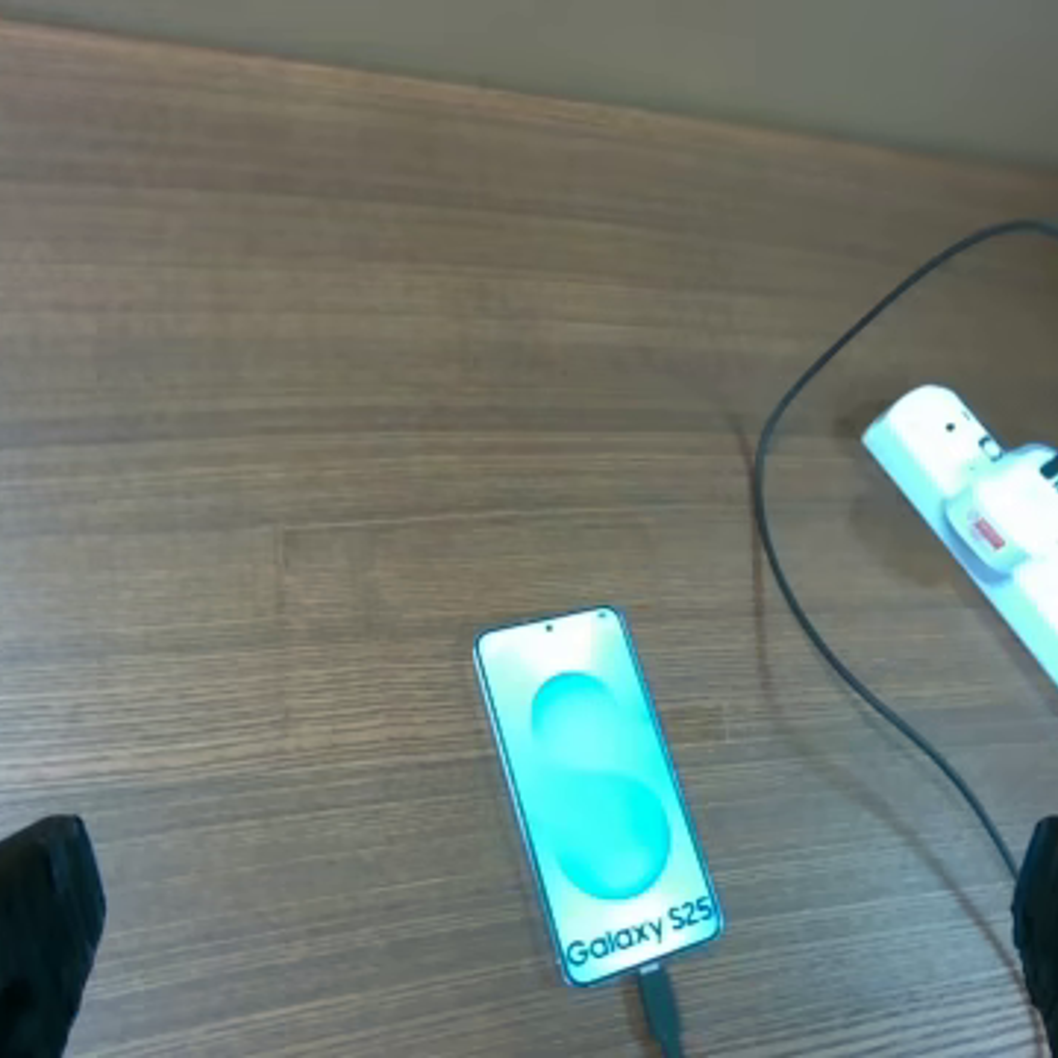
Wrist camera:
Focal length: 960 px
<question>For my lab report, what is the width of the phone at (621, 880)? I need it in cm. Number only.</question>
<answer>6.9</answer>
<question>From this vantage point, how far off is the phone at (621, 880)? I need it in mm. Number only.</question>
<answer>384</answer>
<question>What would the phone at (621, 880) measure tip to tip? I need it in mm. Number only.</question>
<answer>145</answer>
